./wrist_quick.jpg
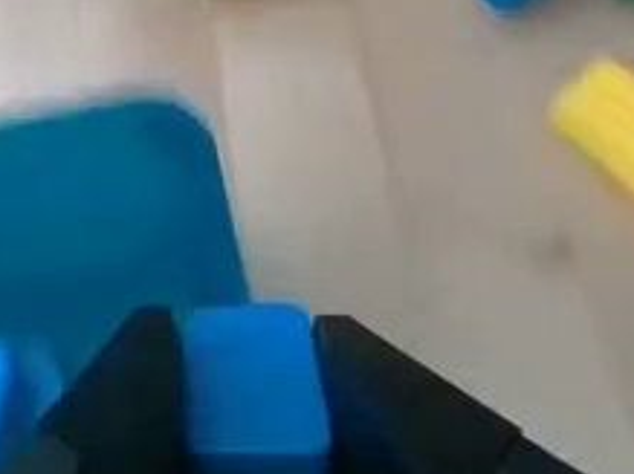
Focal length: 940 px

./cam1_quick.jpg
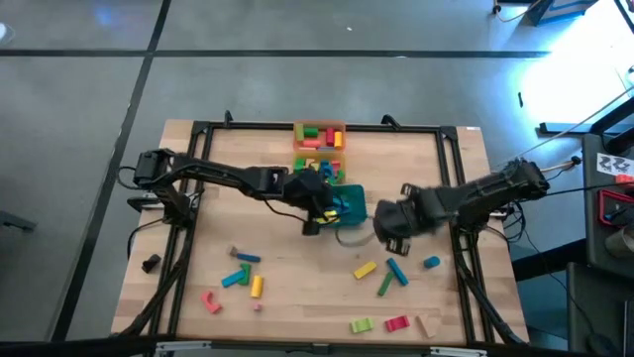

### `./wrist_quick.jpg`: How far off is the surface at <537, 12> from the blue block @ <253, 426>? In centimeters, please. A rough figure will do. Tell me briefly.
Just about 28 cm.

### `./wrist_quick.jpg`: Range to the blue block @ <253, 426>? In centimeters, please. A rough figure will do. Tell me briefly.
9 cm or so.

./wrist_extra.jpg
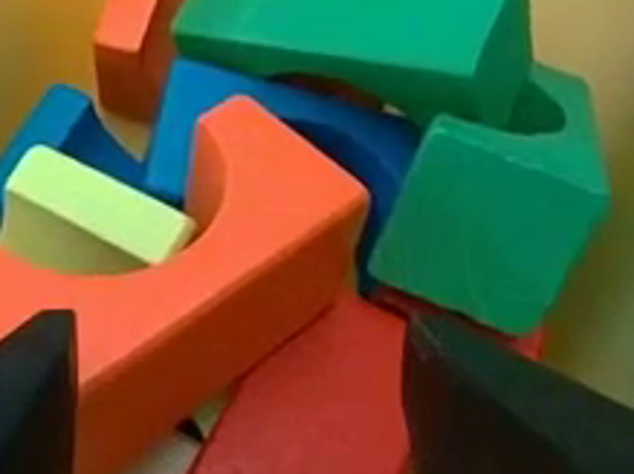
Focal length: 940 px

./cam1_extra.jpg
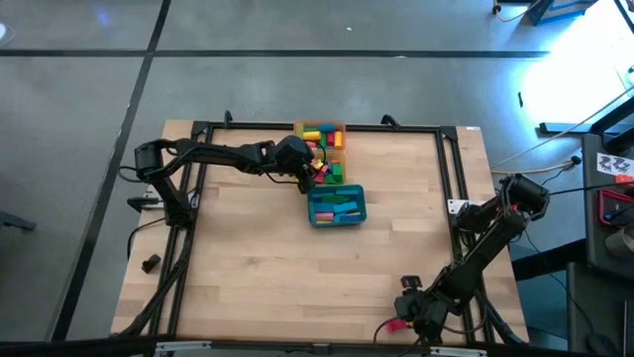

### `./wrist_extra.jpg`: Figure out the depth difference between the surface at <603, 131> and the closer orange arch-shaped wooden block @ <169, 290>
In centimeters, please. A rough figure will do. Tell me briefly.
7 cm more distance.

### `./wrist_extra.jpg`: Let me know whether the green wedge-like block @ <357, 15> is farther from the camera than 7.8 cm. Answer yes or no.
Yes.

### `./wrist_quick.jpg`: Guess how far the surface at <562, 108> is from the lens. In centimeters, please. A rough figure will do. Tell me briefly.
Maybe 30 cm.

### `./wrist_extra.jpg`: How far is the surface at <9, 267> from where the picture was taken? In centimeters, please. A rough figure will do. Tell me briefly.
Looks like 13 cm.

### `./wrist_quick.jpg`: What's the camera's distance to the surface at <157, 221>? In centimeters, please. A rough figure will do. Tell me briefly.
Somewhere near 26 cm.

